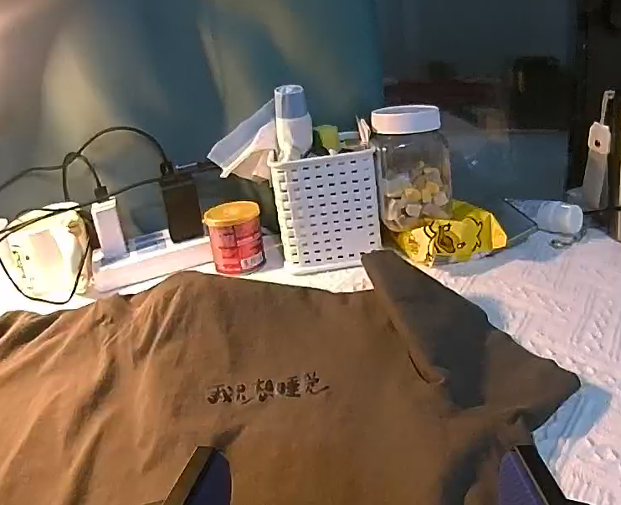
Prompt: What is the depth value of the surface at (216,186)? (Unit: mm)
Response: 554 mm

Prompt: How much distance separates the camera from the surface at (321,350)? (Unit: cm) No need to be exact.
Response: 37 cm

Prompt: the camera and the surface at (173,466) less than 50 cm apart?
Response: yes

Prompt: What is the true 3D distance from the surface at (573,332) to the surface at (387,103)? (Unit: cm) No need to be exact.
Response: 30 cm

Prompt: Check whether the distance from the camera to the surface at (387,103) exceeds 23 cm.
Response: yes

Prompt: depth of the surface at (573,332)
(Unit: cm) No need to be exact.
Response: 36 cm

